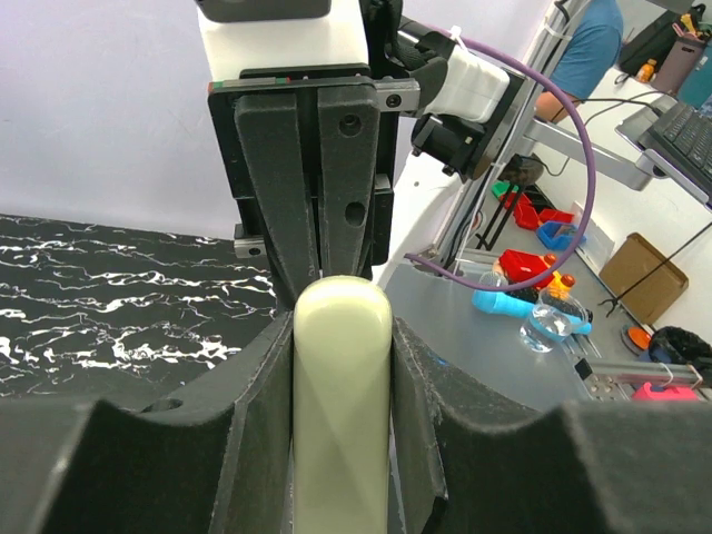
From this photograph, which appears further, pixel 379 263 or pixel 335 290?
pixel 379 263

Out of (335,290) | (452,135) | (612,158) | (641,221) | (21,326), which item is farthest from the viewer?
(641,221)

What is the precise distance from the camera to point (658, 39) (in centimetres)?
236.8

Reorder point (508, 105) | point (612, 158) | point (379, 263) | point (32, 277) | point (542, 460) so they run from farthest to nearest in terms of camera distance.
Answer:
point (612, 158) → point (32, 277) → point (508, 105) → point (379, 263) → point (542, 460)

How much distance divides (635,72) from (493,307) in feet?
8.205

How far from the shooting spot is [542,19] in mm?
611

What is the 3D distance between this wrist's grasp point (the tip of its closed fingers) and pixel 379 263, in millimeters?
83

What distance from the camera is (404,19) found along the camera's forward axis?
10.61 inches

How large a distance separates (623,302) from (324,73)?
106.09 inches

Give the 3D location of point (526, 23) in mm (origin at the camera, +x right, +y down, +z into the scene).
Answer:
(255, -351, 613)

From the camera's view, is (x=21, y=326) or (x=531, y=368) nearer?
(x=21, y=326)

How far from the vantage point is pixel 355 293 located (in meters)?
0.117

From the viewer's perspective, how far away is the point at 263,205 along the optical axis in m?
0.163

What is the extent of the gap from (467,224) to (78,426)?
0.839m

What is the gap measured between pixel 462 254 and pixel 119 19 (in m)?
0.731

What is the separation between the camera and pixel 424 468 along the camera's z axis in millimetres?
78

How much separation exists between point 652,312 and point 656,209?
0.538m

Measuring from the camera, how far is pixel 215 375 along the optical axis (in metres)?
0.090

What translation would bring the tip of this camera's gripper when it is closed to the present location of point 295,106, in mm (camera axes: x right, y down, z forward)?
(-16, -75, 1)

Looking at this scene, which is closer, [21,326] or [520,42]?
[21,326]

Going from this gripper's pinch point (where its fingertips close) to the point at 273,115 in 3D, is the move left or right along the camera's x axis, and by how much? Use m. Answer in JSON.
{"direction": "left", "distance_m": 0.024}

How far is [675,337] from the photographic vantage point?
1.821 meters

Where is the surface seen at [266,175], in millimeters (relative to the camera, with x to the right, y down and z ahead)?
(-30, -35, 159)

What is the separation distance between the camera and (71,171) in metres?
0.693

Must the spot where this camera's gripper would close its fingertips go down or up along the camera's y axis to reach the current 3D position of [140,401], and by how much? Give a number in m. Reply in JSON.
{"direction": "down", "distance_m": 0.140}

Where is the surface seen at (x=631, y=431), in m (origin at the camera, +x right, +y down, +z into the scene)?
(0.021, 0.012, 0.033)

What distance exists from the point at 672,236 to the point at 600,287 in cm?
46.4
